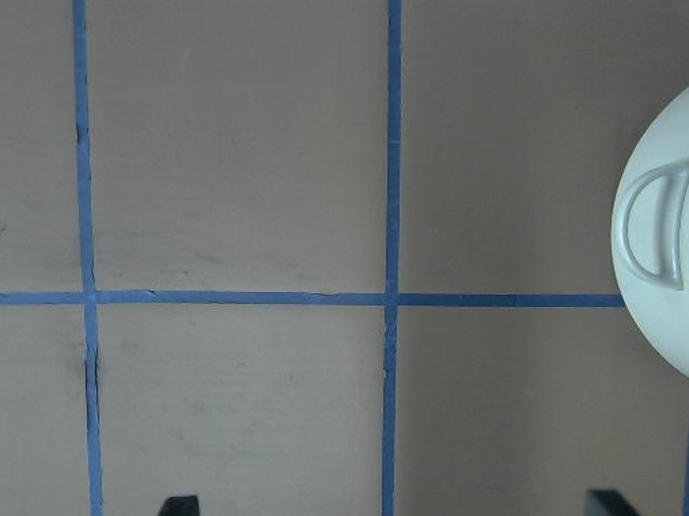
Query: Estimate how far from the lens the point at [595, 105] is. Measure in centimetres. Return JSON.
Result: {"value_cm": 47.4}
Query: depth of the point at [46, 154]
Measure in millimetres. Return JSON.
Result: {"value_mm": 491}
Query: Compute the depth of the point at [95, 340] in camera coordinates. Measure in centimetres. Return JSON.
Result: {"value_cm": 50.0}
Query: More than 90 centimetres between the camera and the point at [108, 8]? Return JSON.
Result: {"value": false}
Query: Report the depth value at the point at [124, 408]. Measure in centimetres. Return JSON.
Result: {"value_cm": 50.4}
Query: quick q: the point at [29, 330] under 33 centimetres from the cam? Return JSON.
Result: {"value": false}
